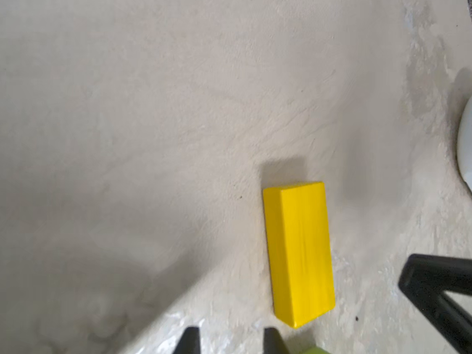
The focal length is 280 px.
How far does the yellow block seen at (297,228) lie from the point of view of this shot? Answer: About 12.9 cm
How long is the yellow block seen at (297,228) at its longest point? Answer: About 6.0 cm
